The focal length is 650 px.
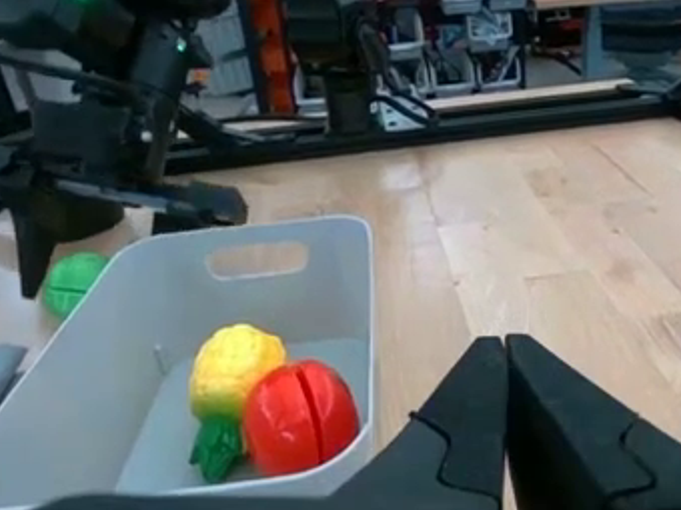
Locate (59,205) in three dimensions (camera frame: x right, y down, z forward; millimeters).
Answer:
(-190, -34, 476)

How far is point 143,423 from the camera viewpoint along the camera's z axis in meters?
0.358

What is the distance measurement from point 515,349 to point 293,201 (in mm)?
530

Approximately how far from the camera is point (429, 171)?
63.8 cm

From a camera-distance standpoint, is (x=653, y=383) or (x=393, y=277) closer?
(x=653, y=383)

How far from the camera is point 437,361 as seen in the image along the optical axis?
367mm

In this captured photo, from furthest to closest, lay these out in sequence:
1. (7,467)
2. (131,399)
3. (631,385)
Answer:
(131,399), (631,385), (7,467)

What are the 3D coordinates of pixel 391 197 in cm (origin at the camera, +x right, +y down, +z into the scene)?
(4.8, -5.3, 59.4)

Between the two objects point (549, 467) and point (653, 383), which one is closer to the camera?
point (549, 467)

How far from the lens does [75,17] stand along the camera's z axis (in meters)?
0.415

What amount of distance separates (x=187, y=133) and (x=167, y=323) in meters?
0.379

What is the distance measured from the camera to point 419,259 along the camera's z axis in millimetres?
480

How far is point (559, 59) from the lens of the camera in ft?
11.680

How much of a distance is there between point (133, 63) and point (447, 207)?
264 mm

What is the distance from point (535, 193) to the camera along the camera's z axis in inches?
21.95

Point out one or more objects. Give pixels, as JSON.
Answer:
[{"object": "tray", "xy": [257, 249]}]

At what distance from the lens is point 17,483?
257mm

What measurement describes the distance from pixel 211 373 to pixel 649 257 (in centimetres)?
30.4
